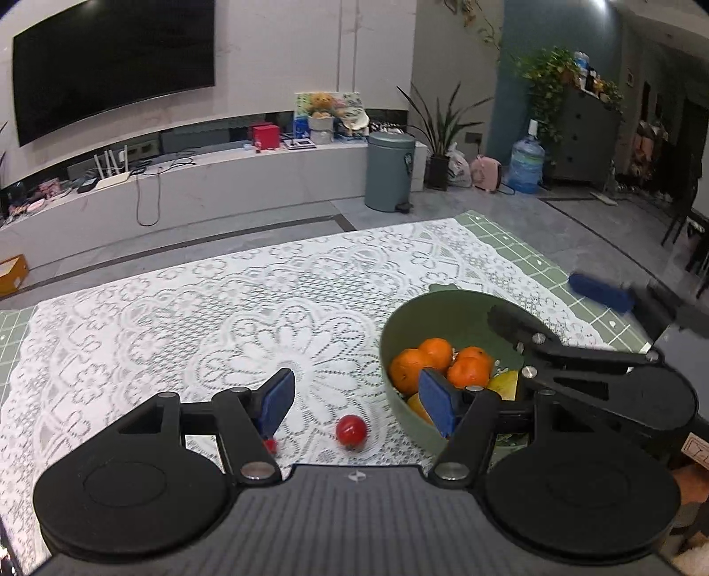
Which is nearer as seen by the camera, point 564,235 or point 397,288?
point 397,288

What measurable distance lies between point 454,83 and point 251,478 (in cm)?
244.7

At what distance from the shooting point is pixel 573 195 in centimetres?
241.5

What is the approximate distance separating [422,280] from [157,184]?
146.1 centimetres

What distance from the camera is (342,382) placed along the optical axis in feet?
1.164

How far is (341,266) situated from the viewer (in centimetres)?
53.7

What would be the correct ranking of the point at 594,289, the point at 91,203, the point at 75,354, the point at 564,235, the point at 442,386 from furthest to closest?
the point at 564,235 > the point at 91,203 > the point at 75,354 > the point at 594,289 > the point at 442,386

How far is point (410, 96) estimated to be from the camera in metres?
1.830

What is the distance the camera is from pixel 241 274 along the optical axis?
50.6 cm

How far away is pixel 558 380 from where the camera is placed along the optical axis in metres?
0.122

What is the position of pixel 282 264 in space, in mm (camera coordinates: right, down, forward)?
(-121, -52, 535)

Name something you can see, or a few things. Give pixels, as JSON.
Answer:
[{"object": "white lace tablecloth", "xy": [177, 319]}]

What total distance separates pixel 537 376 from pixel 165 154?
1.977 metres

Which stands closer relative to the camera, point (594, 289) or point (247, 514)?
point (247, 514)

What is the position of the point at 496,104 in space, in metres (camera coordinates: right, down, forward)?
(1.069, -1.462, 2.050)

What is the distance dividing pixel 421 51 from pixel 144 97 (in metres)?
1.656

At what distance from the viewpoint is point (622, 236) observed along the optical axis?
1844 millimetres

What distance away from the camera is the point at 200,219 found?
1.553 metres
